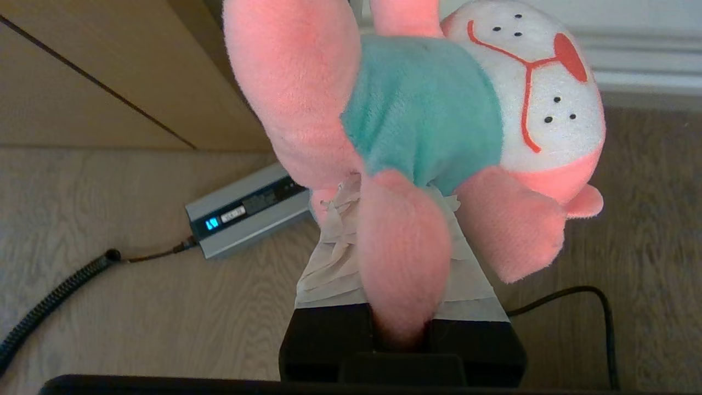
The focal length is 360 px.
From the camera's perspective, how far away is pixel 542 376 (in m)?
0.61

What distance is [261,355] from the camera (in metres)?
0.63

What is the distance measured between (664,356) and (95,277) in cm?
103.2

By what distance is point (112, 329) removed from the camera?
0.65 m

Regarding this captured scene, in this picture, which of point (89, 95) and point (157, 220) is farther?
point (157, 220)

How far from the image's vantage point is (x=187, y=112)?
1.661 feet

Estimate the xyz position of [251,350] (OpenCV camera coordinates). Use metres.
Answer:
(-0.177, 0.268, 0.633)

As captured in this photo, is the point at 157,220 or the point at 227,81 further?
the point at 157,220

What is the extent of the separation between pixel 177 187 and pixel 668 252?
0.92 meters

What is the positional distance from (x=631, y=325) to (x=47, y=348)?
105.0 cm

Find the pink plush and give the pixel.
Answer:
[427,103]

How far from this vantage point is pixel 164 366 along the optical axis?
0.63 meters

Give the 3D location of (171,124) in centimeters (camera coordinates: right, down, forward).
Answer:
(-27.7, -11.7, 55.0)

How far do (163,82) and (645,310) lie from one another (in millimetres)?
840

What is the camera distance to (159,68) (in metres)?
0.39

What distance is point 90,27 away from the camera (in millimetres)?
324

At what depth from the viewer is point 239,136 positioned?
599 millimetres

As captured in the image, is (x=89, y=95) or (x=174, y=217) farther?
(x=174, y=217)
